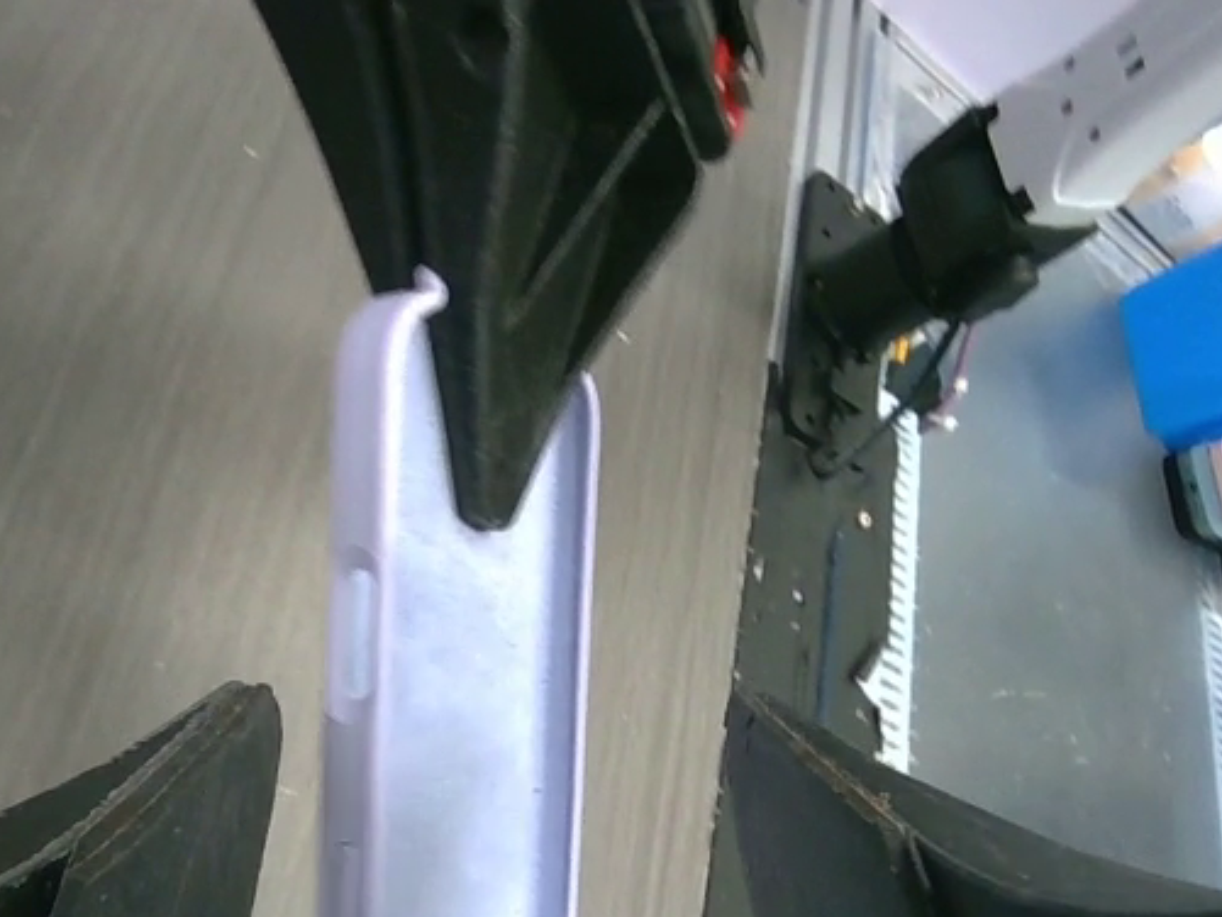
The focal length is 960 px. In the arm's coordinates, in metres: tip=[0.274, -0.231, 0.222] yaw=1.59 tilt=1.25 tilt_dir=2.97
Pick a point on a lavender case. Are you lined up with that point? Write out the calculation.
Lavender case: pixel (457, 623)
Going straight down, the gripper lands at: (440, 729)
Gap right in the picture ≈ 0.002 m
Gap up in the picture ≈ 0.019 m
Picture right, in the arm's axes = (cos(yaw), sin(yaw)) = (cos(1.59), sin(1.59)) = (-0.019, 1.000)
Picture up, in the arm's axes = (-sin(yaw), cos(yaw)) = (-1.000, -0.019)
Move = gap right × picture right + gap up × picture up = 0.002 × (-0.019, 1.000) + 0.019 × (-1.000, -0.019) = (-0.019, 0.002) m
New position = tip + move = (0.274, -0.231) + (-0.019, 0.002) = (0.255, -0.229) m
Distance to move = √((-0.019)² + 0.002²) = 0.019 m
Lined up (within 0.02 m)? 0.019 < 0.02, so yes
